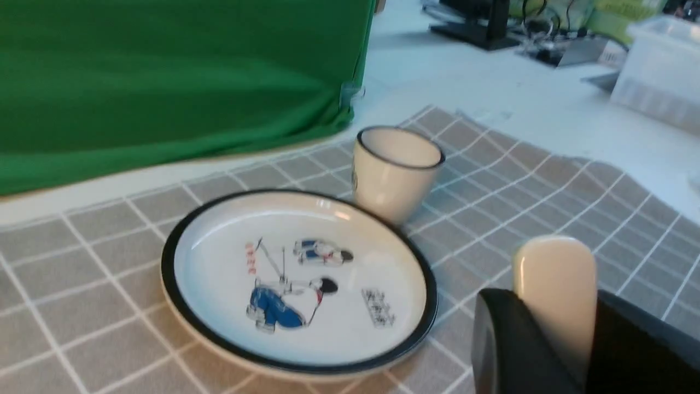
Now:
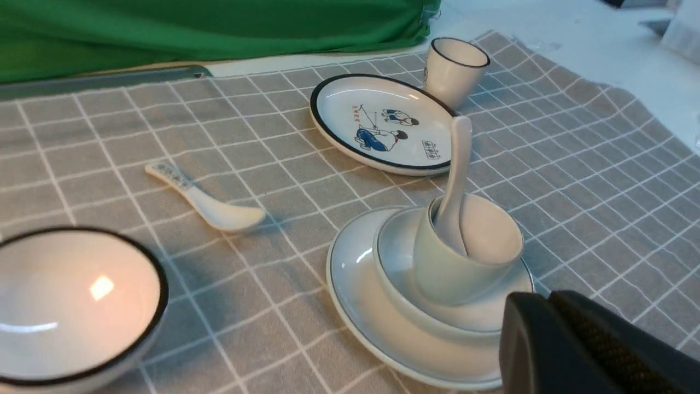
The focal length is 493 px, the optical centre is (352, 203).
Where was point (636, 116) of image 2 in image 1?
[629, 194]
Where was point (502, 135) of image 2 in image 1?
[476, 255]
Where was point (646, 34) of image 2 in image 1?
[592, 91]
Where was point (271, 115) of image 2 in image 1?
[93, 289]
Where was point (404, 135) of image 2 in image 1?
[333, 286]
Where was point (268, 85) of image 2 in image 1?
[98, 227]
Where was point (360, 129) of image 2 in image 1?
[256, 289]
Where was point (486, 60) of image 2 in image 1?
[439, 154]
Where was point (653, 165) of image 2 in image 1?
[676, 263]
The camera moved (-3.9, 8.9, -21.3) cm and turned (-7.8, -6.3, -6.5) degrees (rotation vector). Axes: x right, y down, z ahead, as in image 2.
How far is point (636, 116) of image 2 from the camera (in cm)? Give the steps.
Match in image 1: (629, 194)
Lens distortion: small
Corrected for the turn = (629, 194) rotated by (7.8, 6.3, 6.5) degrees = (711, 161)
Shift in x = 711 - 636 = 75 px
Pixels from centre = 711 - 352 = 359 px
Depth = (focal length * move right - pixels from centre * move ahead) / shift = (493 * (-3.9) - 359 * (-21.3)) / 75 = (-1922.7 - (-7646.7)) / 75 = 5724 / 75 = 76.3 cm
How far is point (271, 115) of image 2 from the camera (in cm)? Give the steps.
Match in image 1: (93, 289)
Lens distortion: small
Corrected for the turn = (93, 289) rotated by (7.8, 6.3, 6.5) degrees = (157, 194)
Shift in x = 157 - 271 = -114 px
Pixels from centre = 157 - 352 = -195 px
Depth = (focal length * move right - pixels from centre * move ahead) / shift = (493 * (-3.9) - (-195) * (-21.3)) / (-114) = (-1922.7 - 4153.5) / (-114) = -6076.2 / (-114) = 53.3 cm
